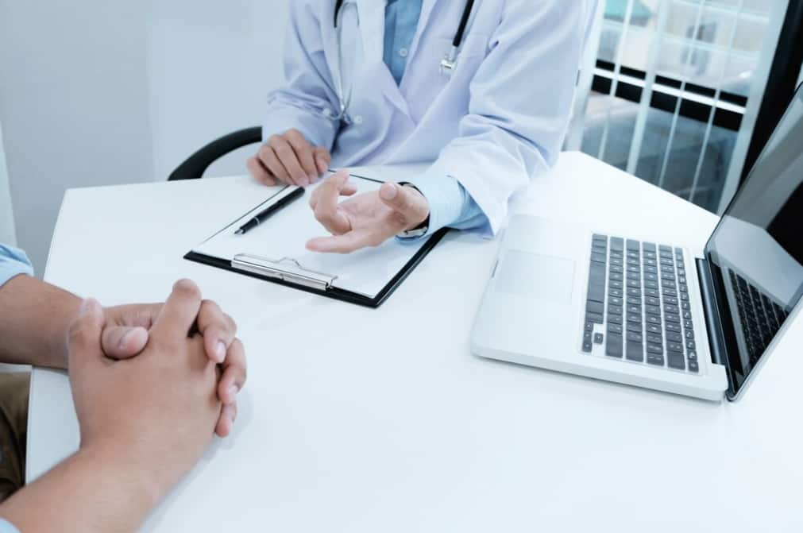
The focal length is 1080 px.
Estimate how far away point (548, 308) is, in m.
1.113
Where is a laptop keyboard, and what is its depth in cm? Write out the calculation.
Position in the image: (640, 303)
Edges: (606, 236), (670, 368)
Span in the image = sqrt((670 - 606)^2 + (368 - 236)^2) = 147 px
Physical span ≈ 15.3 cm
Distance from the camera = focal length * physical span / span in the image = 1080 * 15.3 / 147 = 112.4 cm
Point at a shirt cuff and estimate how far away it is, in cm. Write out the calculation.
Position in the image: (447, 203)
Edges: (418, 176), (476, 227)
Span in the image = sqrt((476 - 418)^2 + (227 - 176)^2) = 77 px
Physical span ≈ 9.0 cm
Distance from the camera = focal length * physical span / span in the image = 1080 * 9.0 / 77 = 126.2 cm
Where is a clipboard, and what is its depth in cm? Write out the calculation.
Position in the image: (306, 265)
Edges: (189, 251), (415, 265)
Span in the image = sqrt((415 - 189)^2 + (265 - 251)^2) = 226 px
Physical span ≈ 25.1 cm
Distance from the camera = focal length * physical span / span in the image = 1080 * 25.1 / 226 = 119.9 cm
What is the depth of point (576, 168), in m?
1.510
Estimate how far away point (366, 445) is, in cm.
95.5
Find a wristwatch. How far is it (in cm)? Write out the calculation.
Position in the image: (421, 226)
Edges: (409, 181), (417, 236)
Span in the image = sqrt((417 - 409)^2 + (236 - 181)^2) = 56 px
Physical span ≈ 6.3 cm
Distance from the camera = focal length * physical span / span in the image = 1080 * 6.3 / 56 = 121.5 cm
